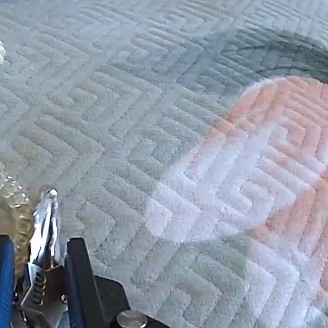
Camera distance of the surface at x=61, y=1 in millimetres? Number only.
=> 233
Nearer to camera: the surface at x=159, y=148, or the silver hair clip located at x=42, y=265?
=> silver hair clip located at x=42, y=265
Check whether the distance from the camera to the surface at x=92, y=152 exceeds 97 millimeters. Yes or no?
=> Yes.
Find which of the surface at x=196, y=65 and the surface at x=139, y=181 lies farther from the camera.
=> surface at x=196, y=65
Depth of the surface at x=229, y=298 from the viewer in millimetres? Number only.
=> 126
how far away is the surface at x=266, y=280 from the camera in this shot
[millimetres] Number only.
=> 132
